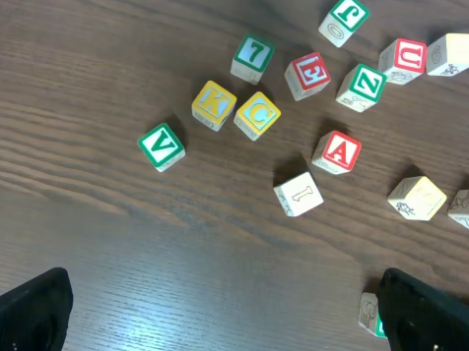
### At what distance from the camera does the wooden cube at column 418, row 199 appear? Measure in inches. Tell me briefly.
Approximately 11.2 inches.

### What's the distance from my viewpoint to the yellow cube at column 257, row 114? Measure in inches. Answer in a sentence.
That's 11.1 inches.

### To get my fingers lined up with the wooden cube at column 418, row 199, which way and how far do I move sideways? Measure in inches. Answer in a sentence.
It comes to 6.9 inches to the right.

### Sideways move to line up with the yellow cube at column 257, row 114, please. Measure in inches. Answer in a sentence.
It's 1.2 inches to the right.

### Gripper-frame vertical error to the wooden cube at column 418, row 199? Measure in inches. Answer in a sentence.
Move 2.9 inches down.

